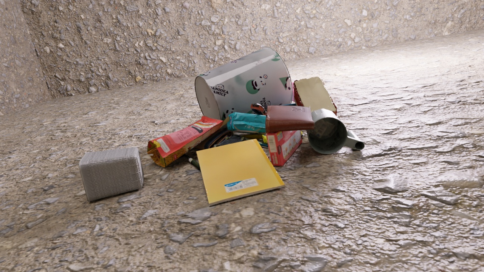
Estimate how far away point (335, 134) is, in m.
0.75
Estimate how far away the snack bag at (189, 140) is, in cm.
90.4
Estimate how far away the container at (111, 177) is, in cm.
75.9
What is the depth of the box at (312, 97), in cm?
95.8
